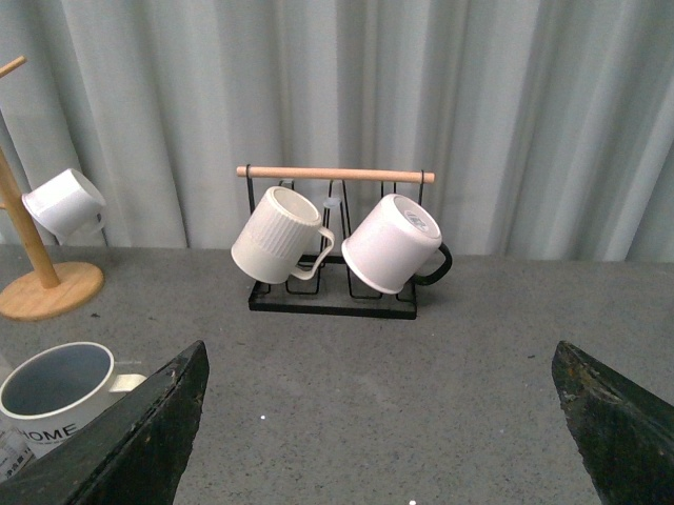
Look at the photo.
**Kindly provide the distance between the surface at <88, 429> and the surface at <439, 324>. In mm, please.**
~509 mm

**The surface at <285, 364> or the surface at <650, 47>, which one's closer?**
the surface at <285, 364>

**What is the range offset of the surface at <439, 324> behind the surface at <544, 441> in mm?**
~148 mm

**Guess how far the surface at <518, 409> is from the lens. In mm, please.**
~426 mm

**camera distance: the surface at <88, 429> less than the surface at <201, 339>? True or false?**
true

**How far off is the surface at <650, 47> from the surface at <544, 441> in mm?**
~531 mm

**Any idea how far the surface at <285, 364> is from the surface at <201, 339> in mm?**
~117 mm

